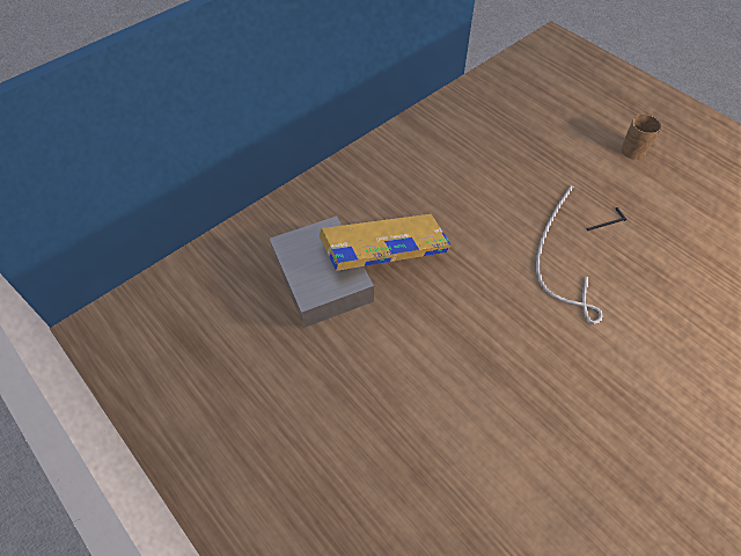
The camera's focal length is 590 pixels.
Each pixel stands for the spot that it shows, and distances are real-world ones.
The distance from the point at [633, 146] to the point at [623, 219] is 12.0 cm.
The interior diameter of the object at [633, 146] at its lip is 3.5 cm.
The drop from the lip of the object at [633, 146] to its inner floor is 4.1 cm.
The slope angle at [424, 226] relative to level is 17°.
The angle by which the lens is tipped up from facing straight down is 34°.
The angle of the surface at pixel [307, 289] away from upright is 90°.
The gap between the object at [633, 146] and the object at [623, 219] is 9.9 cm.
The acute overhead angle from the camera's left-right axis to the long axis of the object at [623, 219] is 19°.
